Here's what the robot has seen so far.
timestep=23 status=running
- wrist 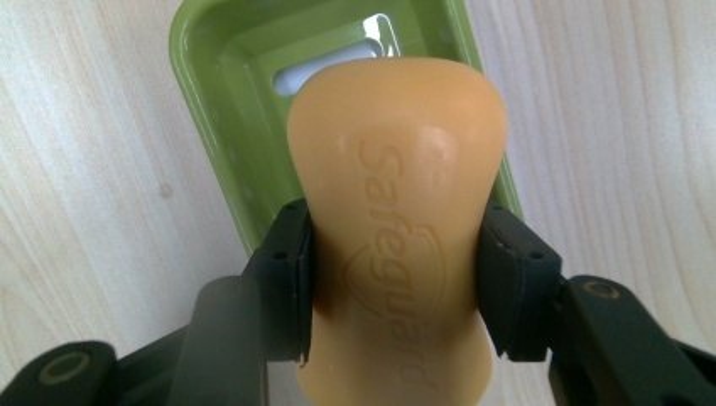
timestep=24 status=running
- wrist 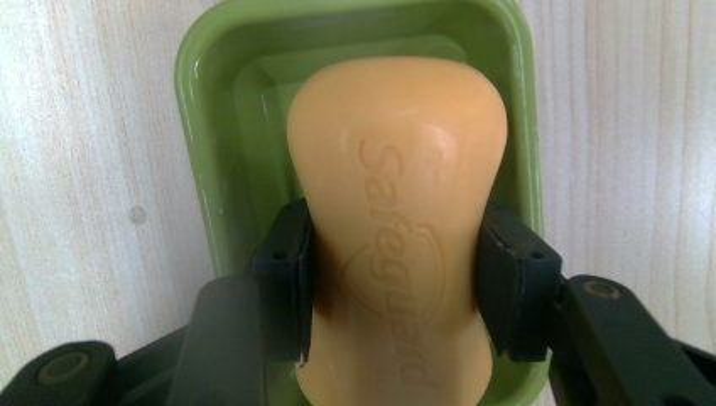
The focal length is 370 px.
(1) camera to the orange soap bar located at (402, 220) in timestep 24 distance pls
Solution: 67 mm
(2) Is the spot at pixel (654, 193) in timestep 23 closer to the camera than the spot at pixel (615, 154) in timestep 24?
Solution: nope
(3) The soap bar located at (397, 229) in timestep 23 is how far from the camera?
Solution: 68 mm
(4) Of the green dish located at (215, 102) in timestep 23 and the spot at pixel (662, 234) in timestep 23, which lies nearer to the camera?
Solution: the green dish located at (215, 102) in timestep 23
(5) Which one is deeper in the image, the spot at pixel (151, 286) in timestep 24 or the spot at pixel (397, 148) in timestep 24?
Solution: the spot at pixel (151, 286) in timestep 24
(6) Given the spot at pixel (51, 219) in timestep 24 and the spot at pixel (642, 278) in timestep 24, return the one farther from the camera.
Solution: the spot at pixel (642, 278) in timestep 24
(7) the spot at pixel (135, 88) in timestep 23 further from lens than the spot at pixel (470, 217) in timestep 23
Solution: yep
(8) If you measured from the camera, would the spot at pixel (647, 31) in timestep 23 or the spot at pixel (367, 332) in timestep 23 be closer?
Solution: the spot at pixel (367, 332) in timestep 23
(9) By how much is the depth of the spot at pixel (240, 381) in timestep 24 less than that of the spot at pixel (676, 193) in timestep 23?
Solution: 115 mm
